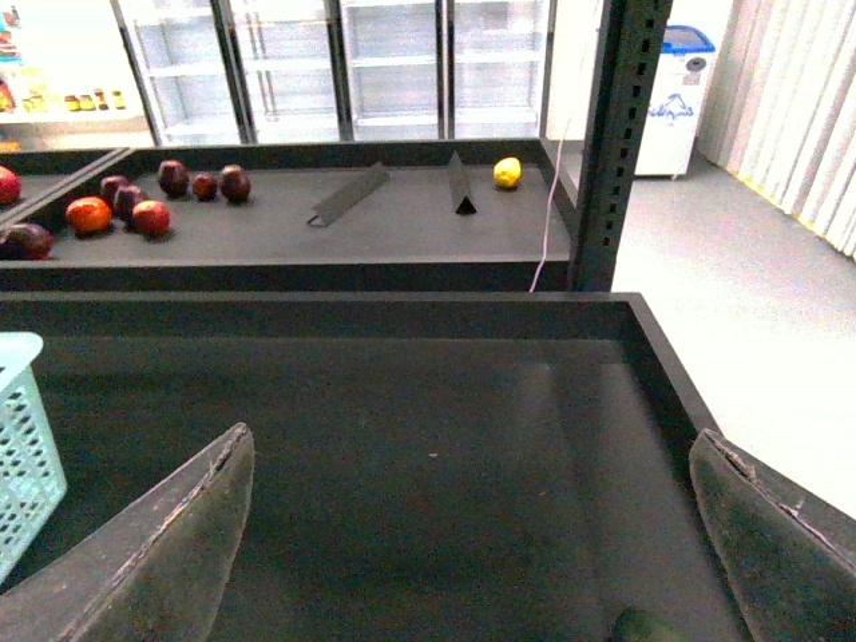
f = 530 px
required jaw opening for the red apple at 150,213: 74 mm
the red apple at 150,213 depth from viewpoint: 1144 mm
